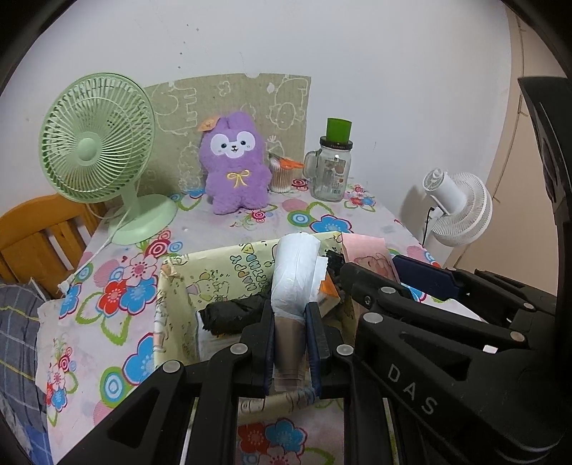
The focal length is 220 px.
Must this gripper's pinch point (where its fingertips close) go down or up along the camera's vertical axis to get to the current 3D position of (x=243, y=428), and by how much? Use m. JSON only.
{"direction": "down", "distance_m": 0.143}

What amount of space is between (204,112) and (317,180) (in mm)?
306

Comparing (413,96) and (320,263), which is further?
(413,96)

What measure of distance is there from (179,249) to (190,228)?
0.061 metres

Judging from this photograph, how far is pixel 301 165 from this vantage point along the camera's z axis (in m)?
0.447

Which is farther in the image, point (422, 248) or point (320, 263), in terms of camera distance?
point (422, 248)

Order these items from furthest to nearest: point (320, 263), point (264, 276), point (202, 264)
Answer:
point (264, 276)
point (202, 264)
point (320, 263)

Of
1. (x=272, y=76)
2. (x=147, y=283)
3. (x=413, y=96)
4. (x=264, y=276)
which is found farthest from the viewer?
(x=413, y=96)

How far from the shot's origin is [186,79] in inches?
12.99

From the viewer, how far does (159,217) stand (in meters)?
0.388

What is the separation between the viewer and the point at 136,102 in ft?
0.651

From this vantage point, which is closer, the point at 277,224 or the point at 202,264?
the point at 202,264

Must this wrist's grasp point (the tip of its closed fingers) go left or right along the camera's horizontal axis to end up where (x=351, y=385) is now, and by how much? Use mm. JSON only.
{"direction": "right", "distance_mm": 20}

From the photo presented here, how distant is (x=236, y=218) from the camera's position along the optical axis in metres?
0.422

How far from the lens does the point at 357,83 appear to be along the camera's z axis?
1.417 feet

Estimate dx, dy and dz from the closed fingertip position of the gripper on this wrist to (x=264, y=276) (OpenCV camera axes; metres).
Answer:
(-0.027, -0.005, 0.115)

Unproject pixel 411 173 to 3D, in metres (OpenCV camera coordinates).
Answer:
(0.451, -0.281, 0.681)

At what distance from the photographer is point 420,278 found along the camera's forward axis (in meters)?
0.125

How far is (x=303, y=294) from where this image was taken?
0.115m

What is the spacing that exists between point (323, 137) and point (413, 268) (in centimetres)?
38.9

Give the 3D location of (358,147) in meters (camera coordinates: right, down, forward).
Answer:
(0.202, -0.298, 0.566)

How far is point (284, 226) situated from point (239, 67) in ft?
1.228

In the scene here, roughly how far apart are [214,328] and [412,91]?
769 millimetres

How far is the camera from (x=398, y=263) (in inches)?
5.65

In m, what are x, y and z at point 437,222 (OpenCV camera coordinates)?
(0.523, -0.097, 0.640)

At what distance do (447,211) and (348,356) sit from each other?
0.762 meters

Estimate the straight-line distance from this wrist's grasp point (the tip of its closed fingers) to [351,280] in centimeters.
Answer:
4.1
